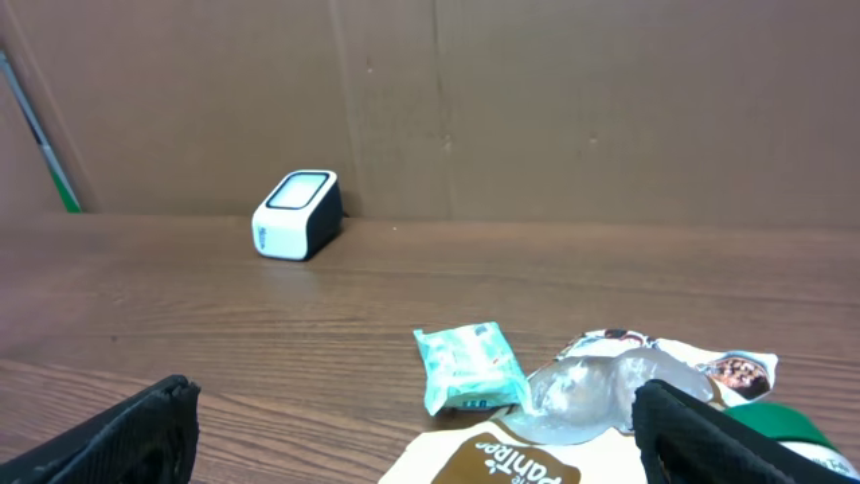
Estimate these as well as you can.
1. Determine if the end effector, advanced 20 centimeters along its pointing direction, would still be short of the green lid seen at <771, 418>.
no
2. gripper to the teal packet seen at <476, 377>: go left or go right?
right
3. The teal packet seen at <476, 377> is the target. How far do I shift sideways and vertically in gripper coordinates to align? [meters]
right 0.034 meters; down 0.143 meters
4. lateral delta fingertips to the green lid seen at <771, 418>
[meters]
right 0.176 meters
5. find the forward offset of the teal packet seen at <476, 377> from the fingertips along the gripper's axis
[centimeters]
16.7 centimeters
